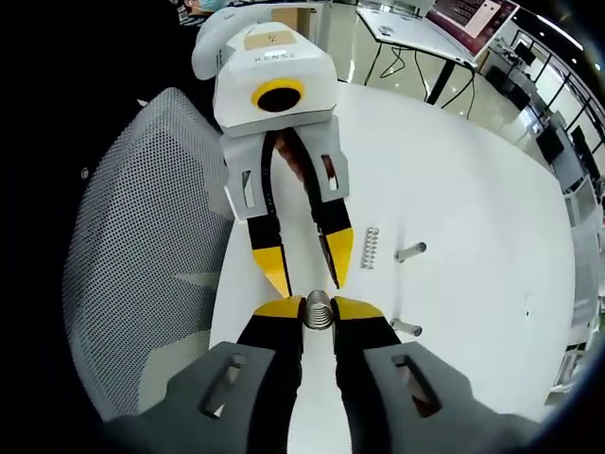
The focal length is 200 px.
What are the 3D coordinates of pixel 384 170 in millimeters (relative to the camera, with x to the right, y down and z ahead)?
(121, -79, 303)

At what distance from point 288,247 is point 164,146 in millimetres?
191

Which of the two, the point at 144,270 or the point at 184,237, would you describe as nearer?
the point at 144,270

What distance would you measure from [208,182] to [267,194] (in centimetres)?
13.8

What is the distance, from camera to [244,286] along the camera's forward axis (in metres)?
0.224

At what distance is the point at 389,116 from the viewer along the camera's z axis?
356 mm

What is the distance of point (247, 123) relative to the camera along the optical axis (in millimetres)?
106

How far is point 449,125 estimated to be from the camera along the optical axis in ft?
1.184

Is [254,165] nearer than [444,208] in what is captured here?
Yes

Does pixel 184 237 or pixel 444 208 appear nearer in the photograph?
pixel 184 237

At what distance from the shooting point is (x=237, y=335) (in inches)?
7.81

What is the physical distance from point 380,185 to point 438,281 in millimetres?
168

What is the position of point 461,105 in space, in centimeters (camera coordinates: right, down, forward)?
(157.8, -118.2, 136.9)

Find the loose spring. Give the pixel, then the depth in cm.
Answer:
(371, 246), 25.2 cm

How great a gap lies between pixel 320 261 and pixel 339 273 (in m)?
0.095

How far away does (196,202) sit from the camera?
0.718ft

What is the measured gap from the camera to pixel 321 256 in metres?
0.244

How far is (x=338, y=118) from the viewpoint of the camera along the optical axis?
347mm
